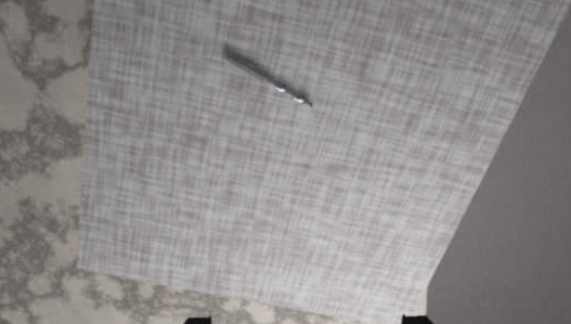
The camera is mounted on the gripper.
d_depth(the point at (472, 309), the point at (333, 279)) (centimetres) = 94.2
the point at (326, 273) z distance from camera (centimetres) = 46.8
range to the point at (567, 318) (centimetres) = 144.7
the point at (61, 94)-the point at (519, 251) closer to camera = point at (61, 94)
the point at (567, 318) to the point at (333, 279) straight line (centimetres) = 138.9
lens-to-point at (211, 82) distance (centimetres) = 38.0
true distance the point at (326, 273) to the point at (61, 94) (centimetres) = 32.4
distance between the point at (519, 251) and the point at (211, 82) (centimetres) = 128.8
